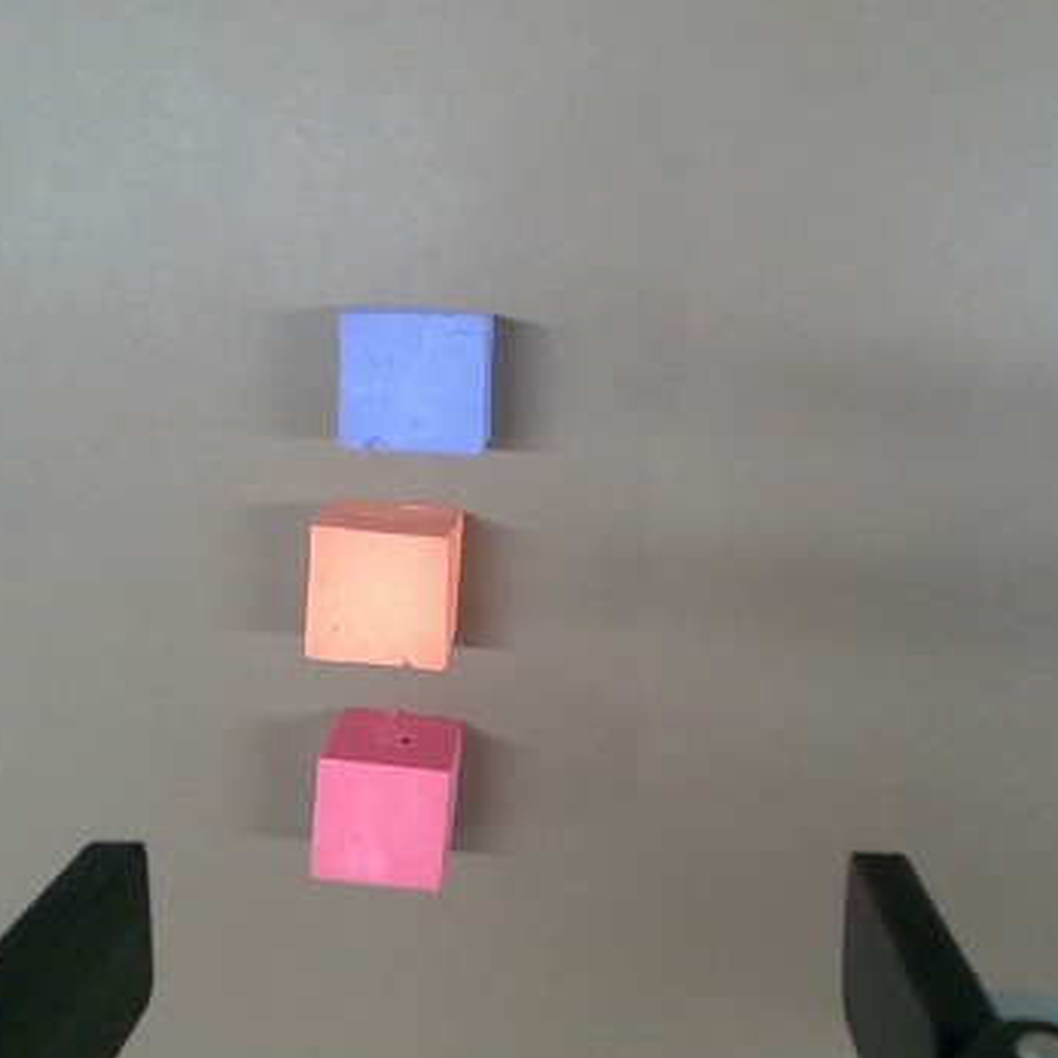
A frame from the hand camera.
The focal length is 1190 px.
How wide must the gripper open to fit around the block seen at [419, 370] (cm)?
roughly 6.4 cm

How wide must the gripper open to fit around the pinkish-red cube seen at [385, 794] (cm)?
roughly 6.2 cm

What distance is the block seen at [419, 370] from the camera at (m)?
roughly 0.497 m

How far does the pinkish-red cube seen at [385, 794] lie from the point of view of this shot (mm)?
roughly 532 mm

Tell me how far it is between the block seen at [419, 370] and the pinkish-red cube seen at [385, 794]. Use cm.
roughly 19.2 cm

